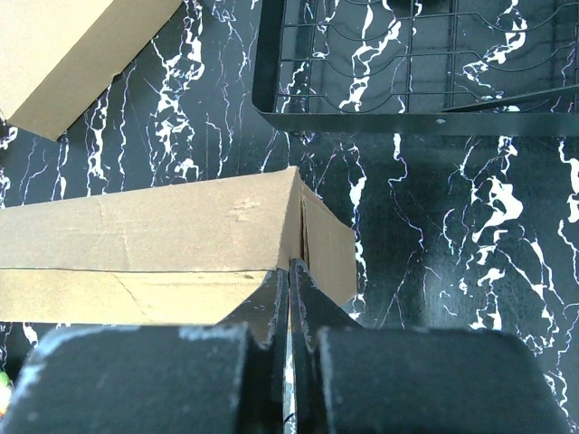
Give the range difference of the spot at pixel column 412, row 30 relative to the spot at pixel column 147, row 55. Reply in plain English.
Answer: Depth difference is -9.1 centimetres.
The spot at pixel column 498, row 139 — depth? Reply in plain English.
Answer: It's about 30.5 centimetres away.
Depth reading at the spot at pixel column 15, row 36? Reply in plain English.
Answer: The spot at pixel column 15, row 36 sits about 40.4 centimetres away.
